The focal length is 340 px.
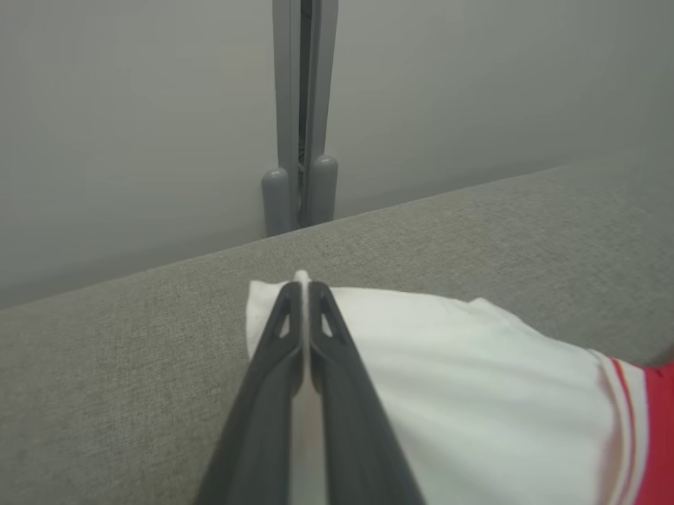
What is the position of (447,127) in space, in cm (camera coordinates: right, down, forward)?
(16.3, -18.6, 53.3)

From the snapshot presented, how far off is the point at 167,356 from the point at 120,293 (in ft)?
0.181

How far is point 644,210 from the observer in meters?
0.276

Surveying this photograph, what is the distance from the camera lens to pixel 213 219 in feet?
1.512

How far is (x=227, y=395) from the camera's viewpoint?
13.9cm

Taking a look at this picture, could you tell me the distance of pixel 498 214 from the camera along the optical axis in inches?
10.07

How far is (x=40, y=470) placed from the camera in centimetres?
11.1

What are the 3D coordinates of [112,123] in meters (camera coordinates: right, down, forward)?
(-0.224, -0.130, 0.329)

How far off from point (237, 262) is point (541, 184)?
0.837 ft

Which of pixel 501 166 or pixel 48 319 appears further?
pixel 501 166

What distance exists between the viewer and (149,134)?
0.354 m

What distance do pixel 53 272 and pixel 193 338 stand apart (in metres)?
0.377

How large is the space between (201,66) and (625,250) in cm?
38.2

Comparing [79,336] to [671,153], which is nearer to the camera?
[79,336]

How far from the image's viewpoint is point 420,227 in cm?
23.9

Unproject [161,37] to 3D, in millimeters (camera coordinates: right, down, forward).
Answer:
(-158, -195, 302)

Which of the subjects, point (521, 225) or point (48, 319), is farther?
point (521, 225)

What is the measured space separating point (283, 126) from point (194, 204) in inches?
5.89

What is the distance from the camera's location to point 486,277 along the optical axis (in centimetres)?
20.4

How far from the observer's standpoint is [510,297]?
19.3cm

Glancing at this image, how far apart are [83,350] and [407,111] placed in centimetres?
46.0

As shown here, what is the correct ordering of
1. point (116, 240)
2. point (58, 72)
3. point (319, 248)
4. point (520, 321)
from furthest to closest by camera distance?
point (116, 240), point (58, 72), point (319, 248), point (520, 321)

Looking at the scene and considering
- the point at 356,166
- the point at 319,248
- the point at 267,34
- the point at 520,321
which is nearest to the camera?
the point at 520,321
